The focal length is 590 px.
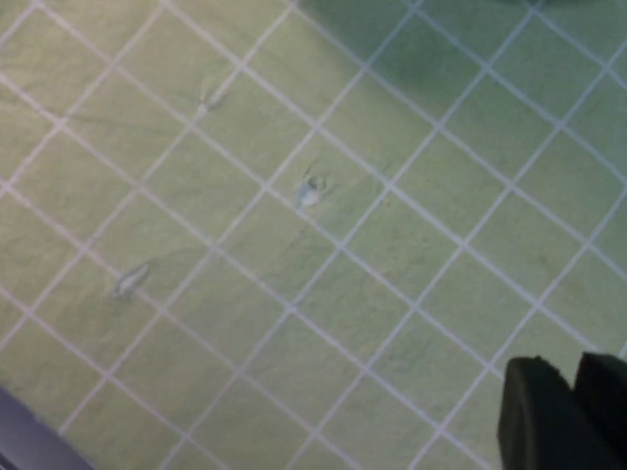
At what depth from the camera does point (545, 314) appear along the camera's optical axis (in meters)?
0.29

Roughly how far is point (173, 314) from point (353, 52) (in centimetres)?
16.0

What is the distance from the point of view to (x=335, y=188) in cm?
30.0

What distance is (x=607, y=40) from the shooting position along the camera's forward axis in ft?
1.00

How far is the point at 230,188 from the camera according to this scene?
30.0cm

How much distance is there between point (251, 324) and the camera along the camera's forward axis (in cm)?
29.5

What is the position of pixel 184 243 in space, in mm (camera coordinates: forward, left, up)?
(298, 64, -4)

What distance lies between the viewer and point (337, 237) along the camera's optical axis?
11.75 inches

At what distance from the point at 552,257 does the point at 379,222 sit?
0.297 ft

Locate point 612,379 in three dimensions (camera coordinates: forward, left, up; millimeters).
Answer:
(96, -50, -24)

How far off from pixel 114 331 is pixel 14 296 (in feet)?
0.17

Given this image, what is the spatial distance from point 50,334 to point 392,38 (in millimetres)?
225

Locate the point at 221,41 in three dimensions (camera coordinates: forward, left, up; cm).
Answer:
(30.6, 4.6, 9.8)

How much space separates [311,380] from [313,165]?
0.11 metres

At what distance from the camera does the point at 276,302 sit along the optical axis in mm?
296

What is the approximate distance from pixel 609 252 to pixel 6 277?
11.81 inches

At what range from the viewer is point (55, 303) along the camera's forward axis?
0.969 feet

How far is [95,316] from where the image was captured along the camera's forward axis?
29.5 cm
